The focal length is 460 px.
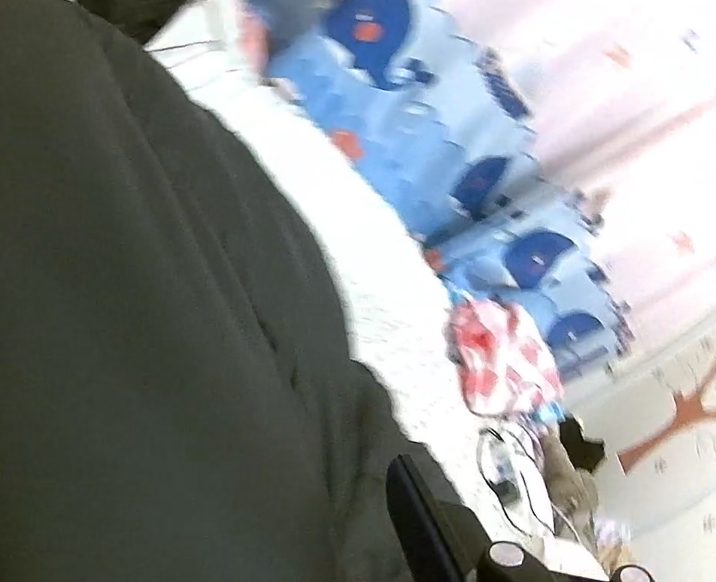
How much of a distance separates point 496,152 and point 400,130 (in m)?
0.275

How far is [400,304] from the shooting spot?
93.7 centimetres

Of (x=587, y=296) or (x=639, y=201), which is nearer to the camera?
(x=639, y=201)

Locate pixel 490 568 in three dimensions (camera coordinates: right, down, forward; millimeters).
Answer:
(28, 52, 76)

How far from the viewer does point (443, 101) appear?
1094 millimetres

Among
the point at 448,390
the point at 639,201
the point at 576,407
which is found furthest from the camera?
the point at 576,407

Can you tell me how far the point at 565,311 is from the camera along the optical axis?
1.476 m

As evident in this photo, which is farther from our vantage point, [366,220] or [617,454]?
[617,454]

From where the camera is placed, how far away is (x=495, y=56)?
3.400ft

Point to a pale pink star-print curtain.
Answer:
(668, 74)

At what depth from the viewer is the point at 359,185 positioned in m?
1.066

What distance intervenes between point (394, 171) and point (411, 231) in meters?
0.195

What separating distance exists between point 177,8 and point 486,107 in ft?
2.552

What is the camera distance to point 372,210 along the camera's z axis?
1021mm

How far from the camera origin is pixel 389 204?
4.042 ft

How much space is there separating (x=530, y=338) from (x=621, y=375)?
856mm

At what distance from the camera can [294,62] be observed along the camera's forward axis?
0.981 m

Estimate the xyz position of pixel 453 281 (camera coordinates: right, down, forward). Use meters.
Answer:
(0.254, -0.029, 1.223)
